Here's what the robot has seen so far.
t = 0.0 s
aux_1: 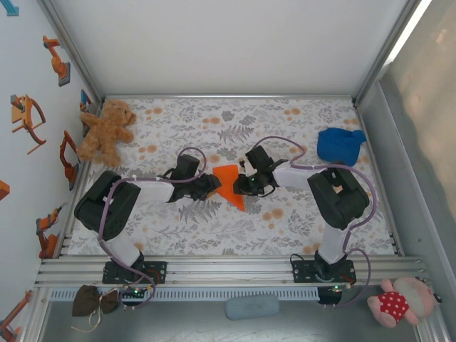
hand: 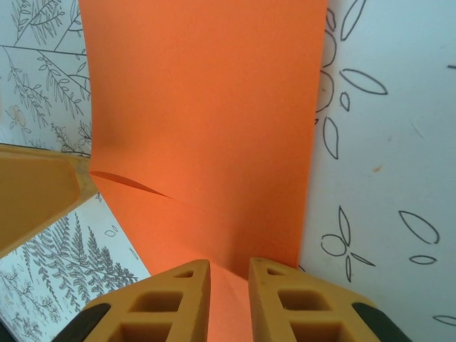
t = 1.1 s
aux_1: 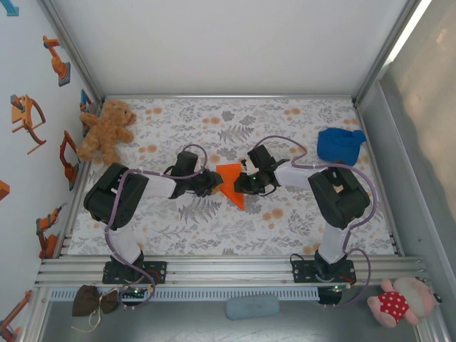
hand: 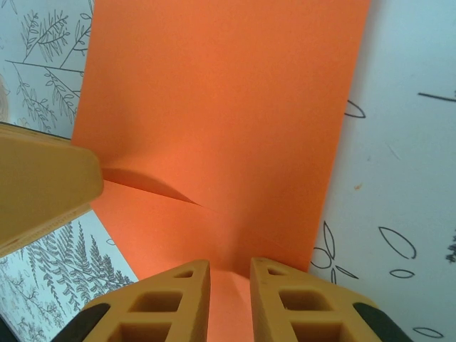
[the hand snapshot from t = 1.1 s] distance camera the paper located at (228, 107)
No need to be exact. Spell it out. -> eighty-four millimetres
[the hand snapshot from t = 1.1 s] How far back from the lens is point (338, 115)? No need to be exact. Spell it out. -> sixty-eight millimetres
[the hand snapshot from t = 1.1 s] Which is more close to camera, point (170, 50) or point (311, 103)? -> point (311, 103)
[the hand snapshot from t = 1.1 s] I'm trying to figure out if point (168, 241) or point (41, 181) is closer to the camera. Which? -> point (41, 181)
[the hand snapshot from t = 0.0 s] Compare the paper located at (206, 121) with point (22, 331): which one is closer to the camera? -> the paper located at (206, 121)
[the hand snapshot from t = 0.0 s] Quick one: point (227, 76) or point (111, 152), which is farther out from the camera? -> point (111, 152)
